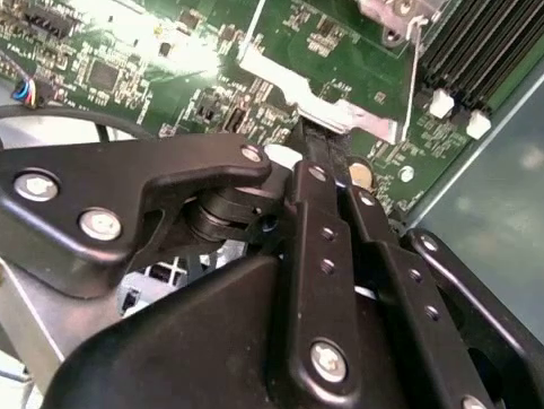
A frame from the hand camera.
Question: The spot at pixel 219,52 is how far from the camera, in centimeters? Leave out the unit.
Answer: 18.5

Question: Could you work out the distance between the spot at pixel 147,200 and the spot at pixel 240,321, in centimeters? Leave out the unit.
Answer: 3.0

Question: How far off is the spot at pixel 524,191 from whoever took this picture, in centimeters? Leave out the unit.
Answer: 17.4

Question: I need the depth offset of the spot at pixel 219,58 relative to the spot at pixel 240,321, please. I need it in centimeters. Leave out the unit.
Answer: 11.4

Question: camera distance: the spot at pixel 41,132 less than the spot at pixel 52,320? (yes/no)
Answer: No.

